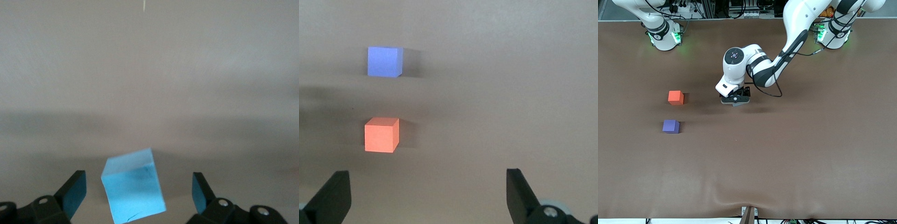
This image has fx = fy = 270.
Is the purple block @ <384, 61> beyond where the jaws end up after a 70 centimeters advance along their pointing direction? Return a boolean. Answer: False
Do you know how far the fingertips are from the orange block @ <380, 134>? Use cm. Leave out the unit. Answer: 43.0
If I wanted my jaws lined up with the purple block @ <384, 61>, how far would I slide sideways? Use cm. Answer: left by 11.0
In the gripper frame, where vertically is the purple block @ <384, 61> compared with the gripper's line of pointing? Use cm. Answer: up by 4.8
